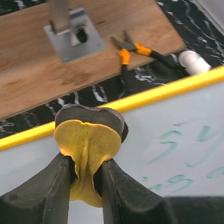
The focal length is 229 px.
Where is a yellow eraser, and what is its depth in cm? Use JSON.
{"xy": [87, 138], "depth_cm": 12.2}
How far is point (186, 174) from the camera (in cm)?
18.2
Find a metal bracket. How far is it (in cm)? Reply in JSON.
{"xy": [71, 31], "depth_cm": 42.9}
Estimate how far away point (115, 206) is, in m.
0.07
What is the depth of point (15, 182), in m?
0.17
